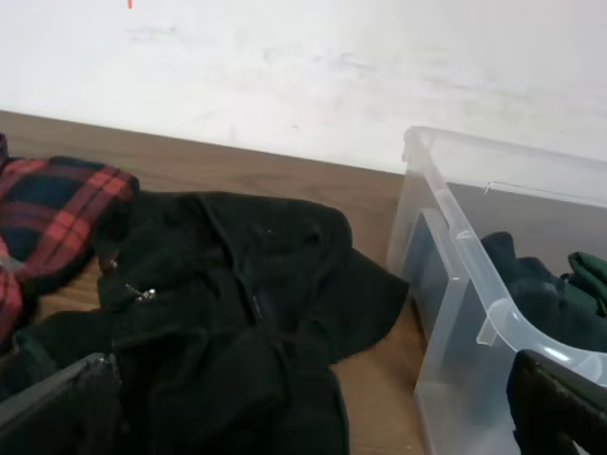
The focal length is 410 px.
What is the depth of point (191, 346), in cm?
21.8
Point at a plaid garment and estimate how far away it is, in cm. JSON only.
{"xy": [25, 206], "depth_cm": 32.0}
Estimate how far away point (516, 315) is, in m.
0.176
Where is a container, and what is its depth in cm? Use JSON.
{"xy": [573, 204], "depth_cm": 40.6}
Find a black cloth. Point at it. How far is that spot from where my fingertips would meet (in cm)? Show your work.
Where the fingertips would meet: pixel (300, 373), depth: about 9.5 cm
Black cloth: pixel (269, 302), depth: about 25.2 cm
Ahead = object depth - fingertip depth = 25.2 - 9.5 = 15.7 cm
Right of the fingertips: about -2.0 cm
Down from the fingertips: about 1.2 cm
Total distance = sqrt(ahead^2 + right^2 + down^2) = sqrt(15.7^2 + (-2.0)^2 + 1.2^2) = 15.9 cm
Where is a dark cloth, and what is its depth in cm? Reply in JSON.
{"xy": [559, 309], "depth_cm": 29.8}
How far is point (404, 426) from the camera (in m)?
0.272
